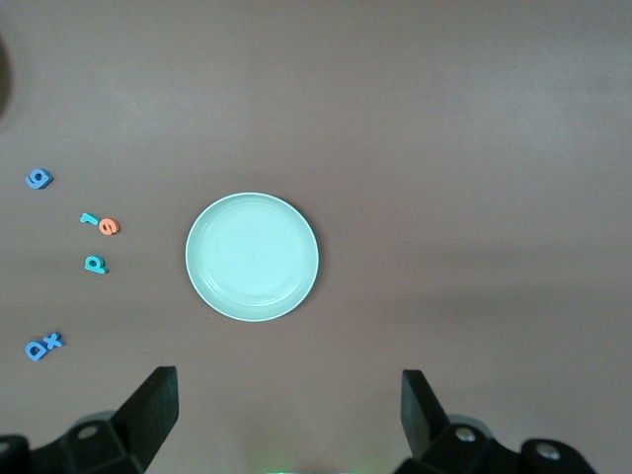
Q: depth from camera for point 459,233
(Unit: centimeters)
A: ~58.2 cm
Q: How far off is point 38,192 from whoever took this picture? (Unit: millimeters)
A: ~580 mm
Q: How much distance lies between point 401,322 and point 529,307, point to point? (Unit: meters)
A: ~0.205 m
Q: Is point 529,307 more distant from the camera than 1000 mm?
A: no
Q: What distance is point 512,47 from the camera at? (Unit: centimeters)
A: ~53.0 cm
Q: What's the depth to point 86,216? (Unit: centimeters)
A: ~58.0 cm
